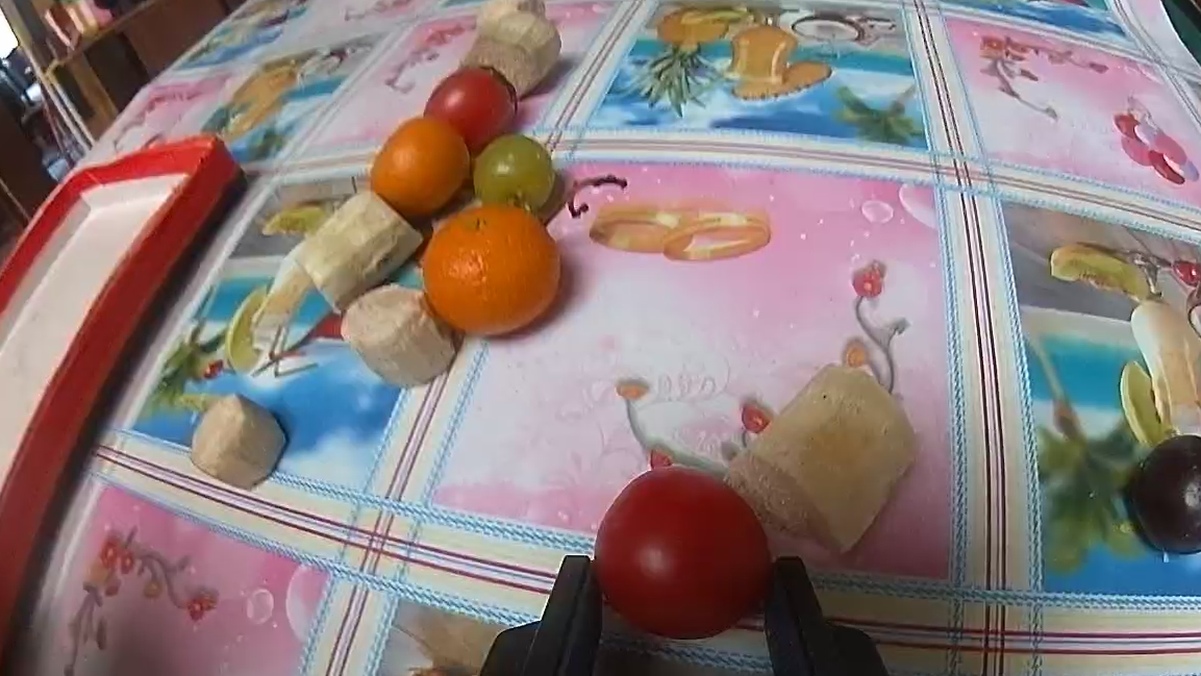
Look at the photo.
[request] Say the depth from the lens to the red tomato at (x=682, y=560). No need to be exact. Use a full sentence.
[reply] Along the camera's viewing axis, the red tomato at (x=682, y=560) is 10cm out.
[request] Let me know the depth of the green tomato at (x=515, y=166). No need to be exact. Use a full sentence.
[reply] Seen from the camera, the green tomato at (x=515, y=166) lies at a depth of 18cm.
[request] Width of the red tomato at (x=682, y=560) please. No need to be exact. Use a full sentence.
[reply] Width-wise, the red tomato at (x=682, y=560) comes in at 3cm.
